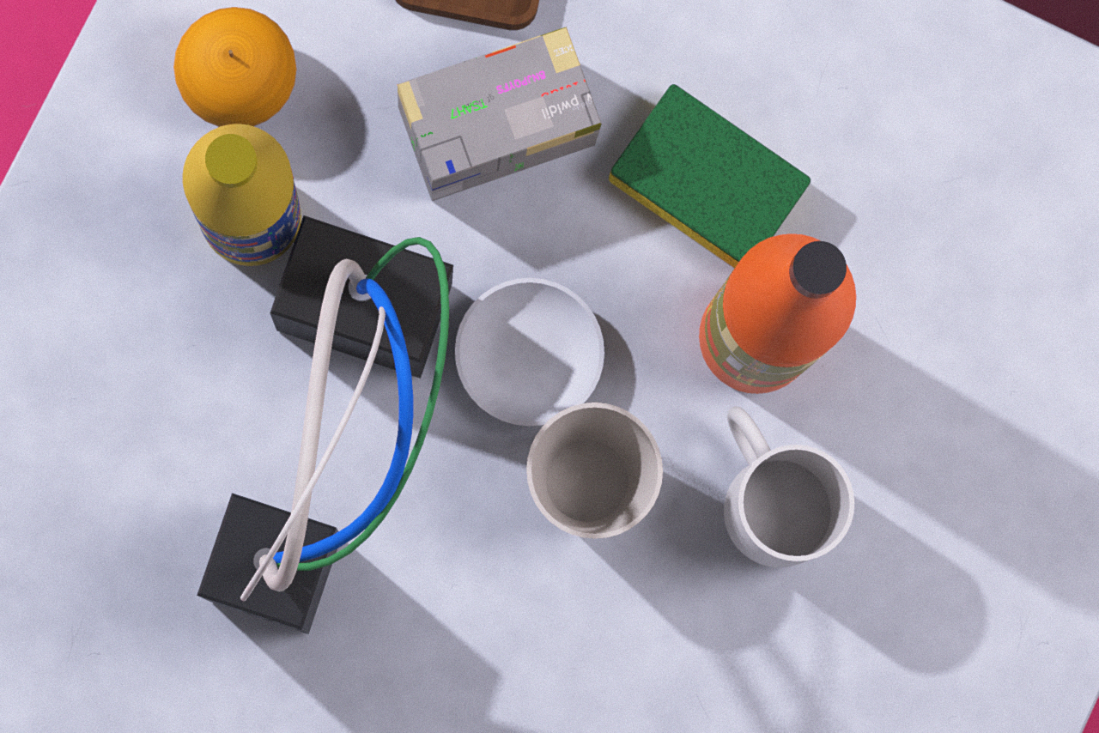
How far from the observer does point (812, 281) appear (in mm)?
1578

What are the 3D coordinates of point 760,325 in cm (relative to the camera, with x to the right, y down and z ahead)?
(12.4, -2.4, 167.1)

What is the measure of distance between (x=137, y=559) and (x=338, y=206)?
26.5 centimetres

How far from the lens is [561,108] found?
1.81 m

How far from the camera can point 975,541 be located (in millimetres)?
1868

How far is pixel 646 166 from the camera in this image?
1.85 meters

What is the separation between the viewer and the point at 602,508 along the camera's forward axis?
185.6 cm

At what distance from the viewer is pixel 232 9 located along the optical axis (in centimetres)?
183.1

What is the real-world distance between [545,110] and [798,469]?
0.947 feet

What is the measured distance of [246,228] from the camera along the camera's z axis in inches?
68.08

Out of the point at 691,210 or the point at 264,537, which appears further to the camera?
the point at 691,210

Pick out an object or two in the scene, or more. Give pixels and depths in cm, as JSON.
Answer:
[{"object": "sponge", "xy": [707, 177], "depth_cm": 185.5}, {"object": "mug", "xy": [785, 499], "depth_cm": 186.2}]

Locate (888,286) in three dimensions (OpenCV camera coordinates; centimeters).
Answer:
(22.4, -5.3, 188.5)

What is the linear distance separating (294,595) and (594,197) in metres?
0.35

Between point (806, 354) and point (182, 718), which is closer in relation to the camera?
point (806, 354)

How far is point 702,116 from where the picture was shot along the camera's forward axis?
6.102 ft

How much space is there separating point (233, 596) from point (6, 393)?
0.23m
